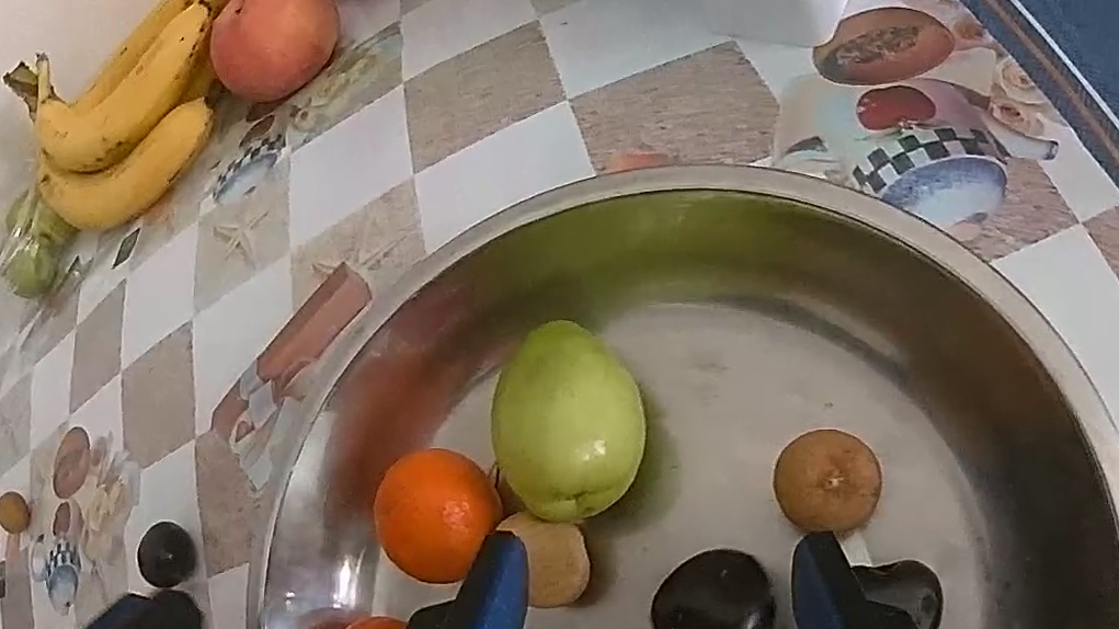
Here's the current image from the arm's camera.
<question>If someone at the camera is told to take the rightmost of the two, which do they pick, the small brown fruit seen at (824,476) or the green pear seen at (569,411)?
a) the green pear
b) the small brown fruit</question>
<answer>b</answer>
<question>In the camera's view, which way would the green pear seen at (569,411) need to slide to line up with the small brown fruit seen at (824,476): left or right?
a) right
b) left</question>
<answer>a</answer>
